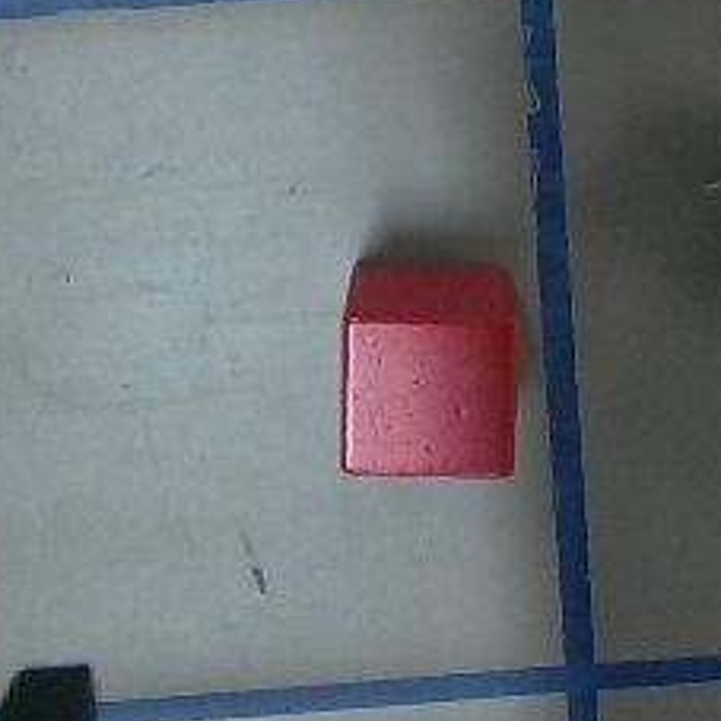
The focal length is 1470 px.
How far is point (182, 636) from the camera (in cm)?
48.5
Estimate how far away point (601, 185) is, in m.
0.453
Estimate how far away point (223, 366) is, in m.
0.465
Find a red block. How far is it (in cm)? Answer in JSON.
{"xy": [430, 331], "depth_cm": 40.7}
